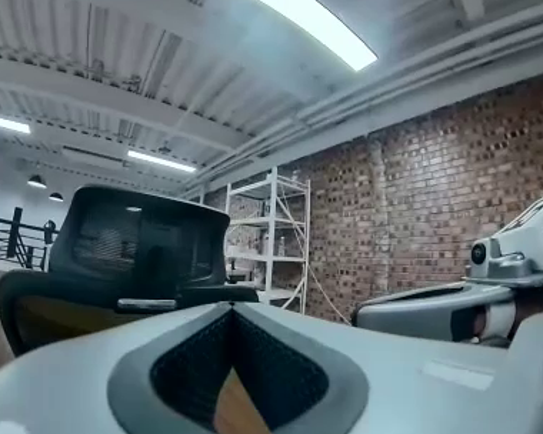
Estimate depth: pixel <180, 9>. (Unit: metres) -> Approx. 1.15m.
Estimate depth: pixel <346, 274>. (Unit: metres) -> Approx. 2.27m.
Estimate depth: pixel <317, 271>. (Unit: metres) -> Approx. 2.55m.
Estimate depth: pixel <329, 112>. (Unit: metres) -> Approx. 2.26m.
